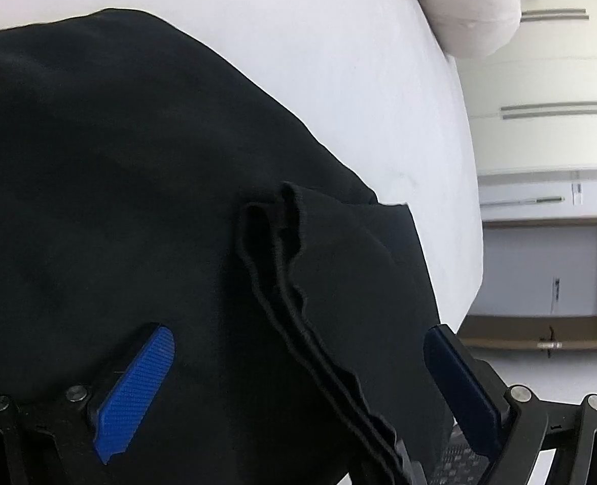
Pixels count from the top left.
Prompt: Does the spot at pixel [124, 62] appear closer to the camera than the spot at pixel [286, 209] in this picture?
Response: yes

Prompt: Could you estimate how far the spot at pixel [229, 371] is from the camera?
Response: around 13.8 cm

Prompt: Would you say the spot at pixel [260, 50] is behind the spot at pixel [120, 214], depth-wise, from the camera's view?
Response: yes

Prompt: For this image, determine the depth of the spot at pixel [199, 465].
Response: around 11.9 cm

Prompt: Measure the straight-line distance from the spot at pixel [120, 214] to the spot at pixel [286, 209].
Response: around 7.8 cm

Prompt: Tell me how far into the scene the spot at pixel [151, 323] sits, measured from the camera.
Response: around 11.1 cm

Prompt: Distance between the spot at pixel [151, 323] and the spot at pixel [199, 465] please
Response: around 7.8 cm

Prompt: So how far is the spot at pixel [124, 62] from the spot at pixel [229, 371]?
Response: around 14.5 cm

